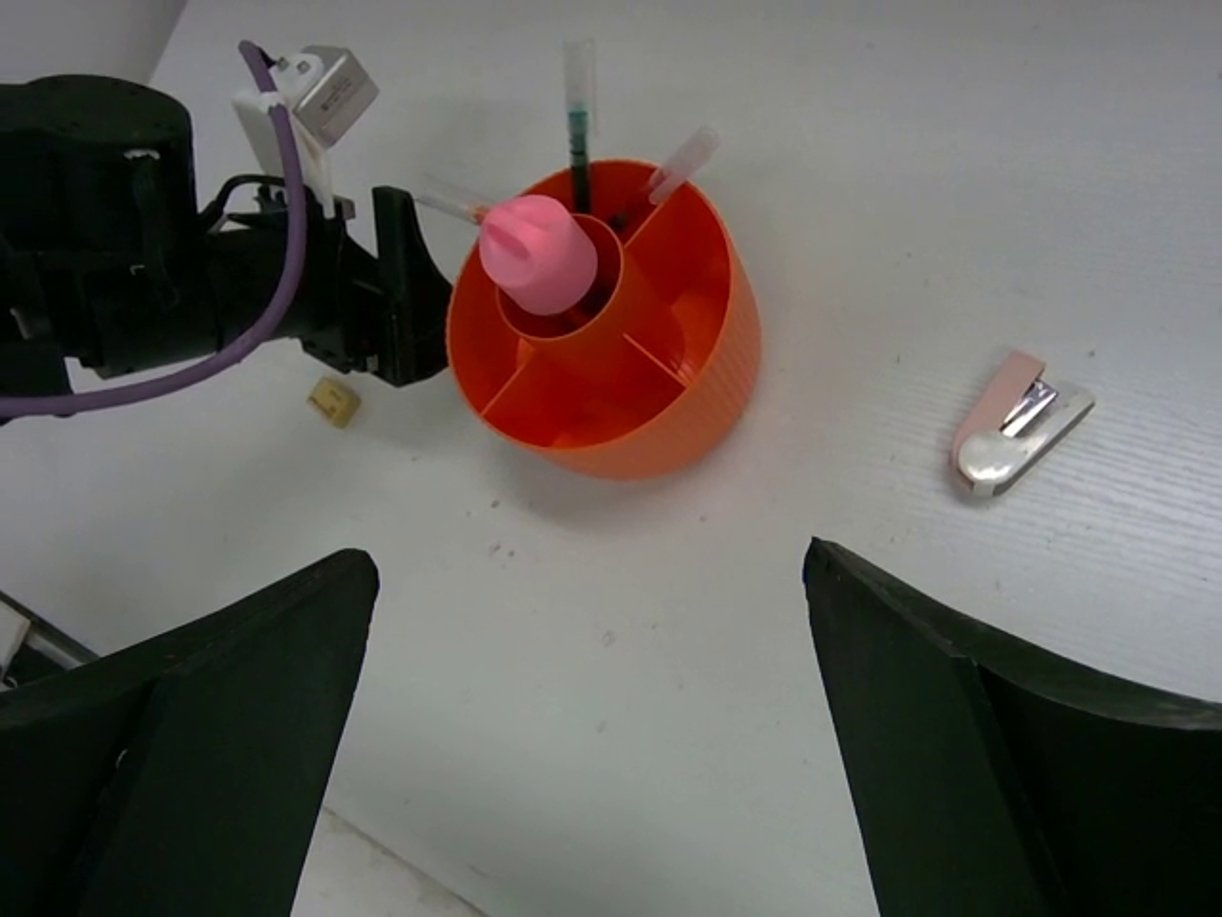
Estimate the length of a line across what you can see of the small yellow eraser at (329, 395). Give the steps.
Physical span ≈ 3.6 cm
Edge pixels: (317, 383), (353, 418)
Span in the image = sqrt((353 - 317)^2 + (418 - 383)^2) = 50 px
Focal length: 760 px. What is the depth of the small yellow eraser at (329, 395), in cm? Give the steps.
Depth = focal length * physical span / span in the image = 760 * 3.6 / 50 = 54.7 cm
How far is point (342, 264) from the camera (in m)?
0.37
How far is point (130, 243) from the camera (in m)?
0.28
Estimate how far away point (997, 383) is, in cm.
34.6
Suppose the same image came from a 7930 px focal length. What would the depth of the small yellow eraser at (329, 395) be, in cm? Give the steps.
Depth = focal length * physical span / span in the image = 7930 * 3.6 / 50 = 571.0 cm
